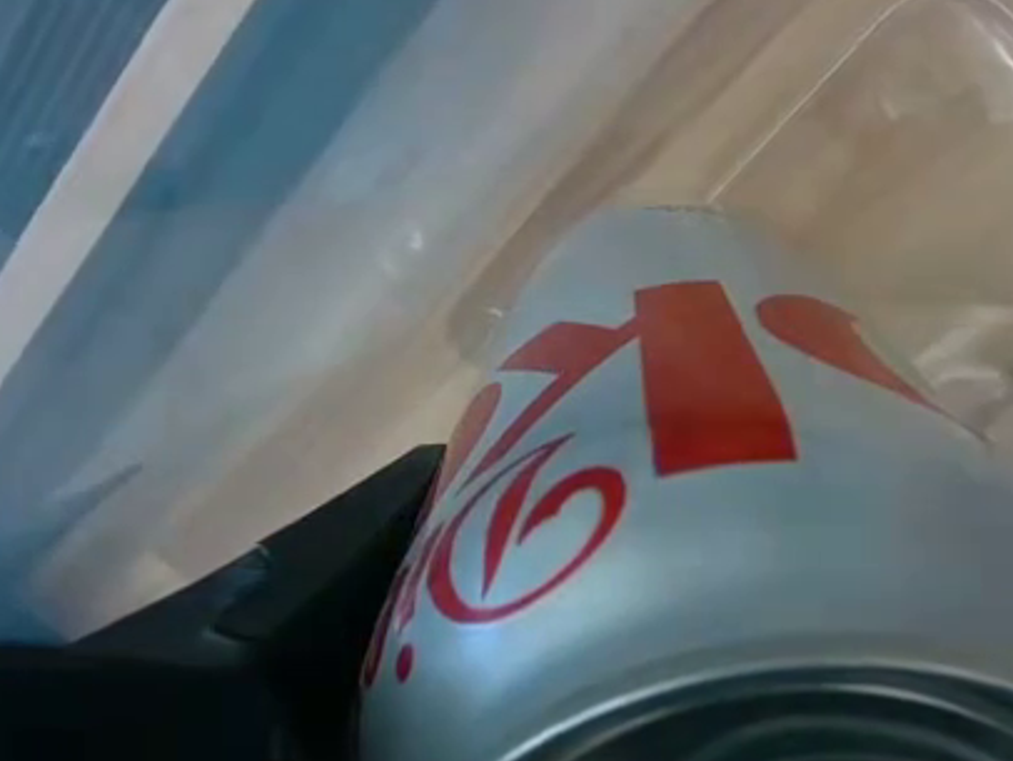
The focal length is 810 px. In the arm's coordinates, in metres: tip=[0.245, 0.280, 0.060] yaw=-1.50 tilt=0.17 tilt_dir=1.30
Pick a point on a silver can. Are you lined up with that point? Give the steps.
Silver can: at (747, 537)
Spot straight below the gripper: (728, 342)
Error right in the picture ≈ 0.006 m
Error up in the picture ≈ 0.020 m, ignoring height (the point only appears below the landing spot because of the viewpoint)
Picture right, in the arm's axes = (cos(yaw), sin(yaw)) = (cos(-1.50), sin(-1.50)) = (0.071, -0.997)
Picture up, in the arm's axes = (-sin(yaw), cos(yaw)) = (0.997, 0.071)
Move = error right × picture right + error up × picture up = 0.006 × (0.071, -0.997) + 0.020 × (0.997, 0.071) = (0.020, -0.005) m
Goal = tip + move = (0.245, 0.280) + (0.020, -0.005) = (0.265, 0.275) m
Distance to move = √(0.020² + (-0.005)²) = 0.021 m
Lined up (within 0.02 m)? 0.021 ≥ 0.02, so no
